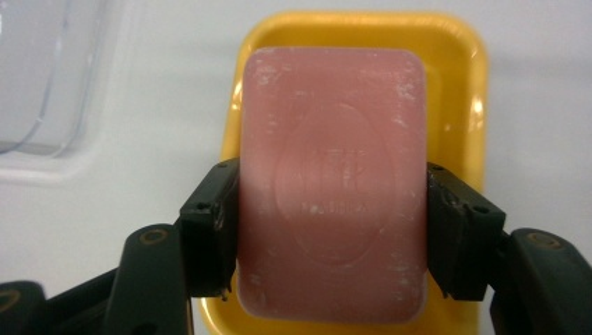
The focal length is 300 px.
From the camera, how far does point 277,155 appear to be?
0.245 ft

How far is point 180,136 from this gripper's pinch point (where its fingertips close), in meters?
0.088

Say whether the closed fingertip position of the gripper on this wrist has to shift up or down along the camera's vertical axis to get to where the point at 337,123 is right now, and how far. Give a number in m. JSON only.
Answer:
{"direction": "up", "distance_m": 0.017}

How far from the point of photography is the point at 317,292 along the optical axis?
0.074 metres

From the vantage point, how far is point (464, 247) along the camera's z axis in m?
0.068

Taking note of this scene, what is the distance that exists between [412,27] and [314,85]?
63 mm

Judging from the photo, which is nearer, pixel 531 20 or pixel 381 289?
pixel 381 289

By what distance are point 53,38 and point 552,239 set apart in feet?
0.835

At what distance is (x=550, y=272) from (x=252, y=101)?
0.071 meters

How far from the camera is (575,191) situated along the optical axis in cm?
12.7

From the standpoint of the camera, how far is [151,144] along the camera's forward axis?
16.3 centimetres

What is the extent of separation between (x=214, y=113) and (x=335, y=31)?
76 mm

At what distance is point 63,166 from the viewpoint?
6.69 inches

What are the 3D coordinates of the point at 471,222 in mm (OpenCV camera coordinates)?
(39, 12, 67)

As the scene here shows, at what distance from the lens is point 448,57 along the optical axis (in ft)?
0.372

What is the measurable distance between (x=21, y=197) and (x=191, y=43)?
5.13 inches

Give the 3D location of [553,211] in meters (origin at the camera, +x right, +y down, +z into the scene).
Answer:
(0.109, 0.019, 0.127)

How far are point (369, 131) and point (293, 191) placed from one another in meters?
0.023

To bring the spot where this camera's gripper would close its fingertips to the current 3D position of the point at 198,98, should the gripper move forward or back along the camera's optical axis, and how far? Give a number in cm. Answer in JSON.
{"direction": "forward", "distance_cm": 5.0}

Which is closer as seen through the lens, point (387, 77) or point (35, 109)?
point (387, 77)

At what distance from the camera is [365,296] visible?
0.072 metres

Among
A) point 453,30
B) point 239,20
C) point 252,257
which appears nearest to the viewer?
point 252,257

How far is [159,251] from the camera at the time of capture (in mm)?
61

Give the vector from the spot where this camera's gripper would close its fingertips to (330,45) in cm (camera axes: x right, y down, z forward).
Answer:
(0.5, -5.7, 1.3)

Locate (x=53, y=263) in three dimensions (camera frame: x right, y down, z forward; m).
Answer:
(-0.129, 0.051, 0.161)

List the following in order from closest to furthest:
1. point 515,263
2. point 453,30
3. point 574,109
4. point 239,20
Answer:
1. point 515,263
2. point 453,30
3. point 574,109
4. point 239,20

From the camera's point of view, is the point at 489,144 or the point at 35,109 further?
the point at 35,109
